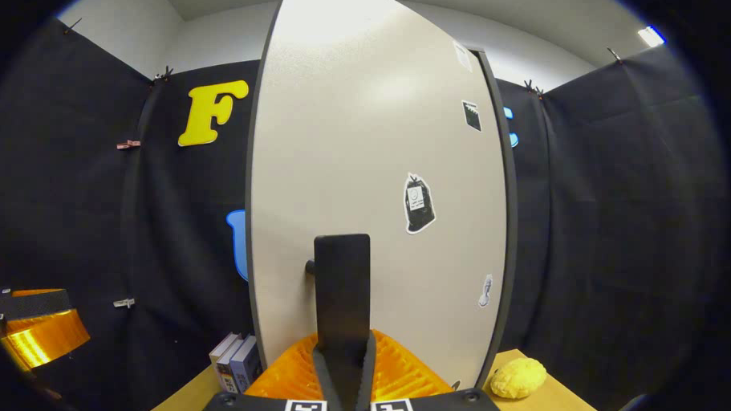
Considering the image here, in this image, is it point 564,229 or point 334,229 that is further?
point 564,229

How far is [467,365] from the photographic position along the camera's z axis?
27.0cm

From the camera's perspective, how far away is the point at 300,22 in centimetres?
14.9

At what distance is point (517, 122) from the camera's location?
0.958 meters

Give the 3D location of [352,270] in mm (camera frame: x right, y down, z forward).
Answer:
(-6, 37, 124)

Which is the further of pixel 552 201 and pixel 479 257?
pixel 552 201

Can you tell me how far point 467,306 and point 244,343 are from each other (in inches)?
20.42

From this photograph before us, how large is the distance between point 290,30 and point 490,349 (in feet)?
1.629

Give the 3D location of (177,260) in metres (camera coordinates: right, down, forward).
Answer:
(-0.637, 0.209, 0.686)

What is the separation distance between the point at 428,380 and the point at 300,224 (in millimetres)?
114

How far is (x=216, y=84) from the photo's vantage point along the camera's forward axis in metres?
0.779

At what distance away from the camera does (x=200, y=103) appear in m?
0.762

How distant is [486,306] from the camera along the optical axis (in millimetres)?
287

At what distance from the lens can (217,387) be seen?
0.468 metres

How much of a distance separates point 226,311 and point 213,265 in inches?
7.32

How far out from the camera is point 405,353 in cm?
10.9

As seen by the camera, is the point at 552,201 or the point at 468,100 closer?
the point at 468,100
